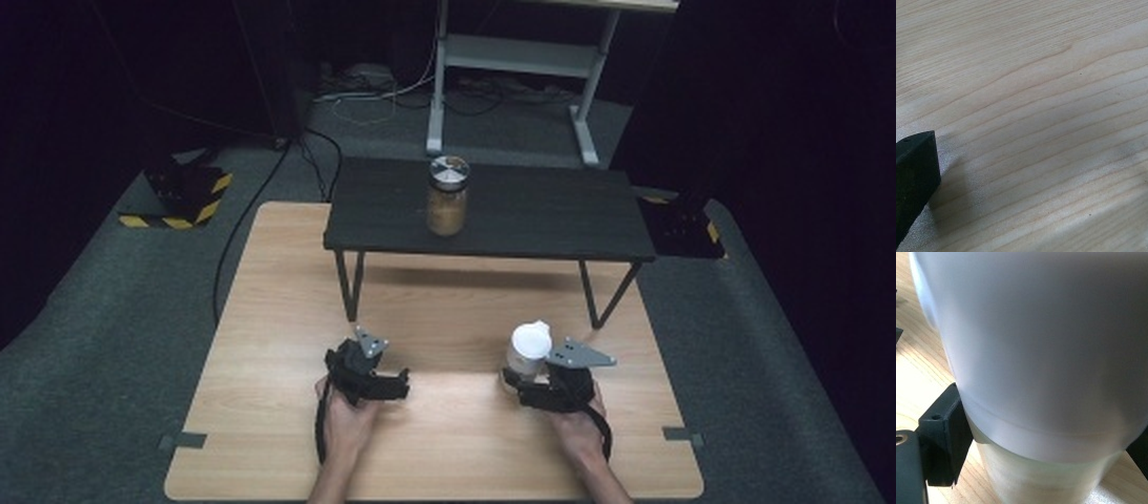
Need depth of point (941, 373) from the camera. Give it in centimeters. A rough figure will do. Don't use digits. eighteen centimetres
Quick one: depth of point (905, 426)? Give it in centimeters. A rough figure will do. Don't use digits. fifteen centimetres
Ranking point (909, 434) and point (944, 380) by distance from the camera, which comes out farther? point (944, 380)
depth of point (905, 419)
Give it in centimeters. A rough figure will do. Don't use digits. fifteen centimetres
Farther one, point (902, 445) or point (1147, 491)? point (1147, 491)
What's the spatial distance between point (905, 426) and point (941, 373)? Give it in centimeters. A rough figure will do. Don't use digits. five centimetres
